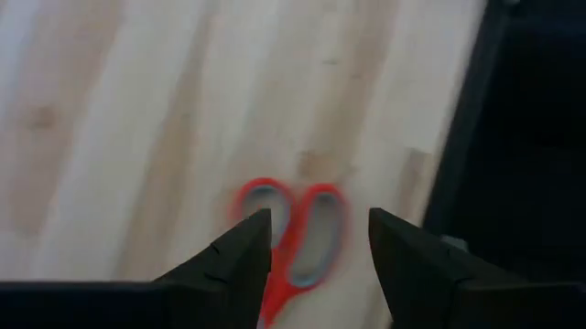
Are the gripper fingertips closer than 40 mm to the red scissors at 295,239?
no
